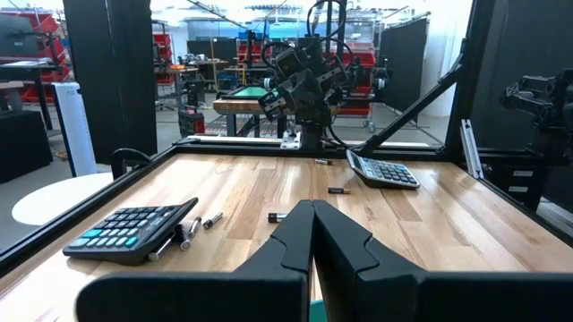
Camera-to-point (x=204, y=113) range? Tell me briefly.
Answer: Somewhere near 410.8 centimetres.
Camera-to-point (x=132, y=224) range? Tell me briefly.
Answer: Somewhere near 39.6 centimetres.
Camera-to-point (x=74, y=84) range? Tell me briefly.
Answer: Somewhere near 208.5 centimetres.
